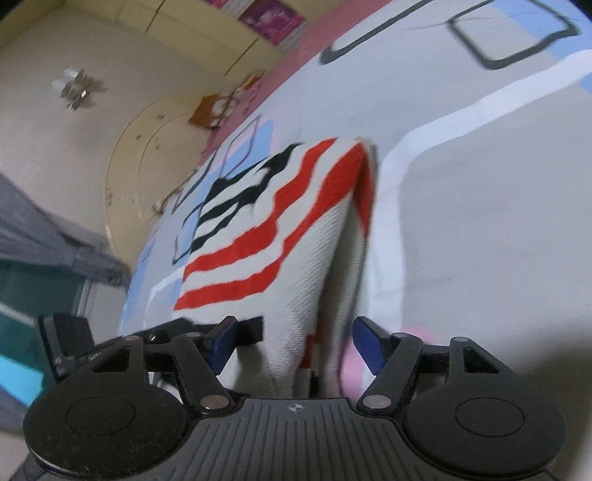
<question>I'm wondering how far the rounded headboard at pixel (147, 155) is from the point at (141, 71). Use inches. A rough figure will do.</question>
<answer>34</answer>
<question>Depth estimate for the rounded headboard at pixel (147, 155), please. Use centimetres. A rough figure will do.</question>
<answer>144</answer>
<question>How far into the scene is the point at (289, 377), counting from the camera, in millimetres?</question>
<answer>125</answer>
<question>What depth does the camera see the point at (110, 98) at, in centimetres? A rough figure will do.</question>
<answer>134</answer>
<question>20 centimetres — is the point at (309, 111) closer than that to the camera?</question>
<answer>nope</answer>
